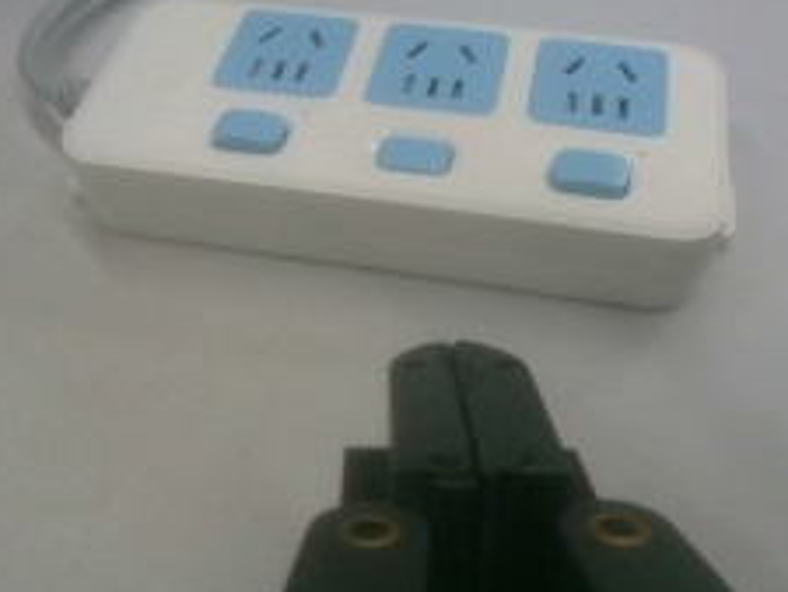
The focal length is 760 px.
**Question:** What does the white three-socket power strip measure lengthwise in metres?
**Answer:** 0.166 metres

